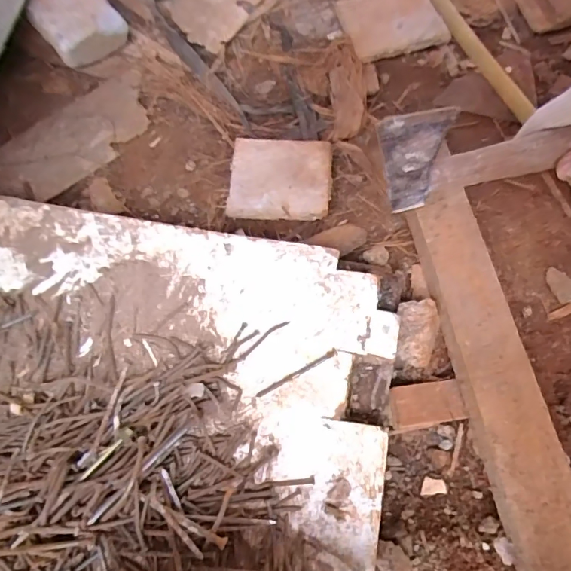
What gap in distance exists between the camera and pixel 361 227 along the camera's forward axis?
46.7 centimetres

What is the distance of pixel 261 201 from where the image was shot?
470mm

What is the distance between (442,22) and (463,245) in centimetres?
29.9

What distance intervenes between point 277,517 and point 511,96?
1.631 ft

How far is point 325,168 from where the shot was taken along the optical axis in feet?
1.567

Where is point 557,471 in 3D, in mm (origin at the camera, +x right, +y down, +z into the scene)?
(212, 145, 328)

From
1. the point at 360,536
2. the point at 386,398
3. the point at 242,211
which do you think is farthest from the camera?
the point at 242,211

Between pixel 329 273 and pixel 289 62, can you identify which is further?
pixel 289 62

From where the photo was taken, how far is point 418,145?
31.7 centimetres

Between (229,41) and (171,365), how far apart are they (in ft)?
1.295

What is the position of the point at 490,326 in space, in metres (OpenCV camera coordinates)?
(0.179, 0.036, 0.375)

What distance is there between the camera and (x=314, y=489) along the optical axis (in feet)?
1.114

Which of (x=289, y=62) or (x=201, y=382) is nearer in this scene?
(x=201, y=382)

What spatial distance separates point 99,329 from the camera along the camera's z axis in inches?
15.03

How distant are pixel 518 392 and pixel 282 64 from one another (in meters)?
0.437

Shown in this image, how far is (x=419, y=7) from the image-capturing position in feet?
1.737

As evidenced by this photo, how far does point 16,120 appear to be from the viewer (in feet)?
1.665

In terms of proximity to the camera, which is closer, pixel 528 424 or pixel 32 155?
pixel 528 424

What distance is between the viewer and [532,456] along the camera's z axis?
0.333 meters

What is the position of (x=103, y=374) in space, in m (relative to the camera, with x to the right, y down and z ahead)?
(-0.148, 0.073, 0.372)

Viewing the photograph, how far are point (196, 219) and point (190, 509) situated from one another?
0.280m

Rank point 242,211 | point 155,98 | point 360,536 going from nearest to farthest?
1. point 360,536
2. point 242,211
3. point 155,98

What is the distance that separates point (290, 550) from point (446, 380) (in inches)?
7.65
